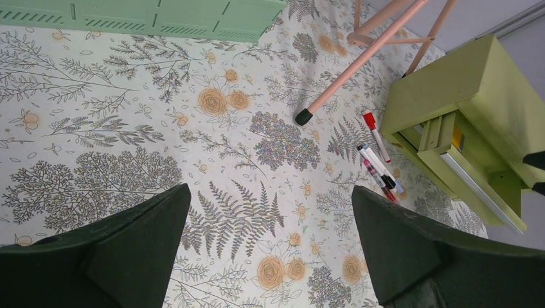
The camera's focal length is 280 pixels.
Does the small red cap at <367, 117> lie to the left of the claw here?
no
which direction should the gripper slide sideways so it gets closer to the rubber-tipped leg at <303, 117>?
right
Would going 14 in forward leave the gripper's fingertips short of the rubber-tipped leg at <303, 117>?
no
